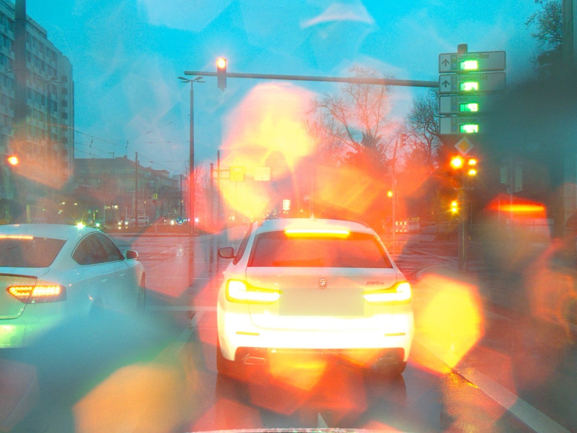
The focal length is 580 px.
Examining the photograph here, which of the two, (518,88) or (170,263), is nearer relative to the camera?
(518,88)

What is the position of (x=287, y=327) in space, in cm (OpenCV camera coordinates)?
(-1, 88, 482)

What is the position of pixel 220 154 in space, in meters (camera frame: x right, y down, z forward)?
(-8.04, -6.96, 68.74)

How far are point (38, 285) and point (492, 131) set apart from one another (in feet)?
45.8

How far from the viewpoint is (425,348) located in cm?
483

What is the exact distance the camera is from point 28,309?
16.4 feet

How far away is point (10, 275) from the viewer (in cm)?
500

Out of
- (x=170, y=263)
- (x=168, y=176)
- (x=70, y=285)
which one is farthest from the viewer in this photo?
(x=168, y=176)

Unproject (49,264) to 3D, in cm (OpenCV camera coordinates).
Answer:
(-216, 41, 523)

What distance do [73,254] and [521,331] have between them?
5945 mm

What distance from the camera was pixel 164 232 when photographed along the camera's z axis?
51.9 metres

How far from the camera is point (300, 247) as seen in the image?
16.1 ft

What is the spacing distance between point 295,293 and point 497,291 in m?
7.72

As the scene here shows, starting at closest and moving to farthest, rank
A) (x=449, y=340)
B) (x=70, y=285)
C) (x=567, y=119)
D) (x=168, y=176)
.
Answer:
(x=449, y=340) → (x=70, y=285) → (x=567, y=119) → (x=168, y=176)

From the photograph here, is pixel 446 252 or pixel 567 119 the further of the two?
pixel 567 119

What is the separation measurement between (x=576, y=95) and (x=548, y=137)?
122 centimetres

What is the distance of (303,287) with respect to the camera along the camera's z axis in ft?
16.0

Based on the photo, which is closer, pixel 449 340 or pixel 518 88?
pixel 449 340

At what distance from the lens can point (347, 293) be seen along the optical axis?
4911mm

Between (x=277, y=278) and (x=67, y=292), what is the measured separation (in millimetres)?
1936

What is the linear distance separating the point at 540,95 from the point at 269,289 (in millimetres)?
13559

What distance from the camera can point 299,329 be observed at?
4.82 meters

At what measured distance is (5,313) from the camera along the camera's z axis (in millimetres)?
4932
